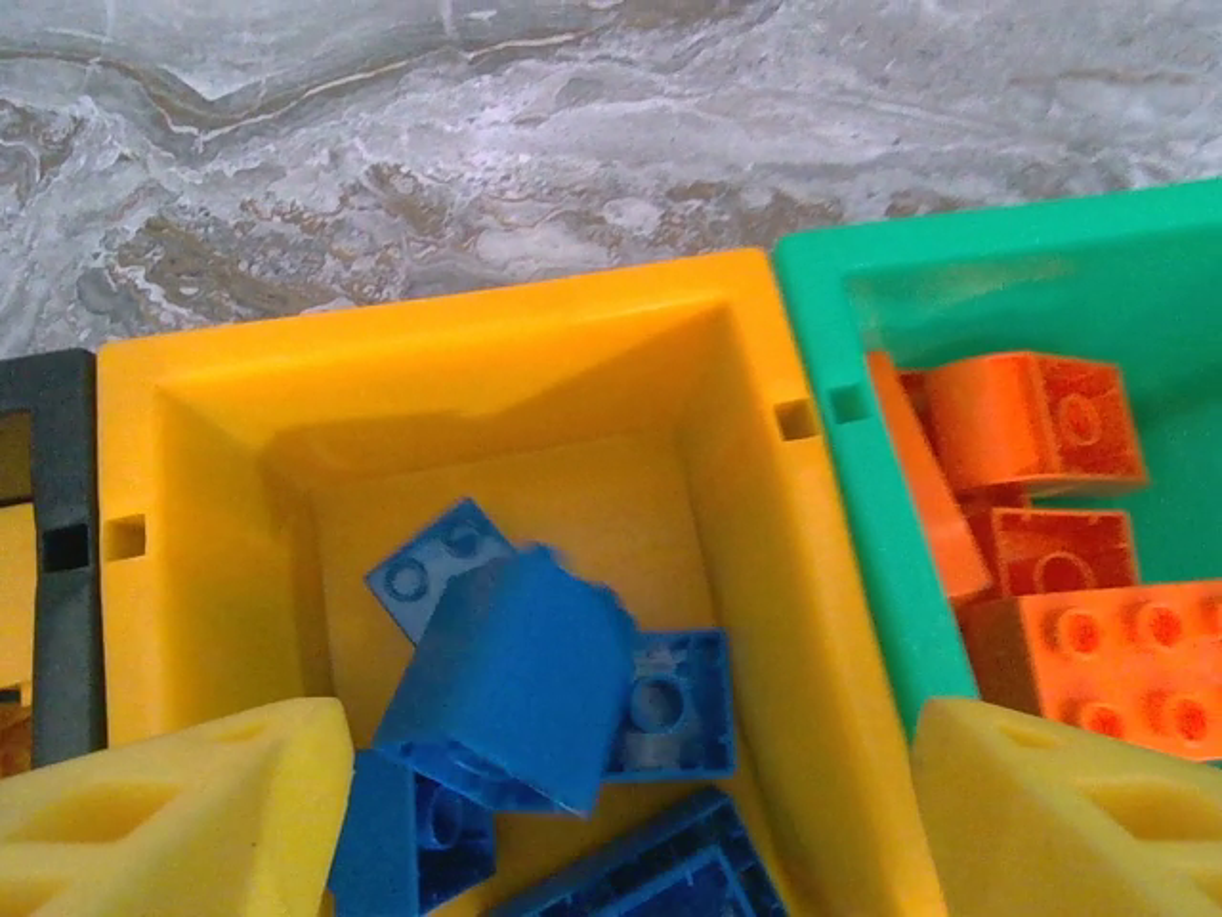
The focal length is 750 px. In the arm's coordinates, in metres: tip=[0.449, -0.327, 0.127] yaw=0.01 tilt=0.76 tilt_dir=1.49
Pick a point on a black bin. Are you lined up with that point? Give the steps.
Black bin: at (52, 553)
Where the gripper would land if lowered straight down: (606, 725)
Offset right in the picture ~ -0.090 m
Offset up in the picture ~ 0.027 m
Picture right, in the arm's axes = (cos(yaw), sin(yaw)) = (cos(0.01), sin(0.01)) = (1.000, 0.010)
Picture up, in the arm's axes = (-sin(yaw), cos(yaw)) = (-0.010, 1.000)
Move = offset right * picture right + offset up * picture up = -0.090 * (1.000, 0.010) + 0.027 * (-0.010, 1.000) = (-0.090, 0.026) m
Goal = tip + move = (0.449, -0.327) + (-0.090, 0.026) = (0.359, -0.301) m
Length of the move = sqrt((-0.090)**2 + 0.026**2) = 0.094 m
Lined up (within 0.02 m)? 0.094 >= 0.02, so no
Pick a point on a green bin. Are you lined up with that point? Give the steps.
Green bin: at (881, 501)
Where the gripper would land if lowered straight down: (606, 725)
Offset right in the picture ~ 0.044 m
Offset up in the picture ~ 0.037 m
Picture right, in the arm's axes = (cos(yaw), sin(yaw)) = (cos(0.01), sin(0.01)) = (1.000, 0.010)
Picture up, in the arm's axes = (-sin(yaw), cos(yaw)) = (-0.010, 1.000)
Move = offset right * picture right + offset up * picture up = 0.044 * (1.000, 0.010) + 0.037 * (-0.010, 1.000) = (0.044, 0.037) m
Goal = tip + move = (0.449, -0.327) + (0.044, 0.037) = (0.493, -0.290) m
Length of the move = sqrt(0.044**2 + 0.037**2) = 0.057 m
Lined up (within 0.02 m)? 0.057 >= 0.02, so no
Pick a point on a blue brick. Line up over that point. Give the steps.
Blue brick: at (512, 673)
Where the gripper would land if lowered straight down: (606, 725)
Offset right in the picture ~ -0.018 m
Offset up in the picture ~ 0.009 m
Picture right, in the arm's axes = (cos(yaw), sin(yaw)) = (cos(0.01), sin(0.01)) = (1.000, 0.010)
Picture up, in the arm's axes = (-sin(yaw), cos(yaw)) = (-0.010, 1.000)
Move = offset right * picture right + offset up * picture up = -0.018 * (1.000, 0.010) + 0.009 * (-0.010, 1.000) = (-0.018, 0.009) m
Goal = tip + move = (0.449, -0.327) + (-0.018, 0.009) = (0.431, -0.318) m
Length of the move = sqrt((-0.018)**2 + 0.009**2) = 0.02012 m
Lined up to begin with (within 0.02 m)? 0.02012 >= 0.02, so no
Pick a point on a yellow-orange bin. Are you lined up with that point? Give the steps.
Yellow-orange bin: at (747, 478)
Where the gripper would land if lowered straight down: (606, 725)
Offset right in the picture ~ 0.026 m
Offset up in the picture ~ 0.046 m
Picture right, in the arm's axes = (cos(yaw), sin(yaw)) = (cos(0.01), sin(0.01)) = (1.000, 0.010)
Picture up, in the arm's axes = (-sin(yaw), cos(yaw)) = (-0.010, 1.000)
Move = offset right * picture right + offset up * picture up = 0.026 * (1.000, 0.010) + 0.046 * (-0.010, 1.000) = (0.026, 0.046) m
Goal = tip + move = (0.449, -0.327) + (0.026, 0.046) = (0.475, -0.281) m
Length of the move = sqrt(0.026**2 + 0.046**2) = 0.053 m
Lined up (within 0.02 m)? 0.053 >= 0.02, so no
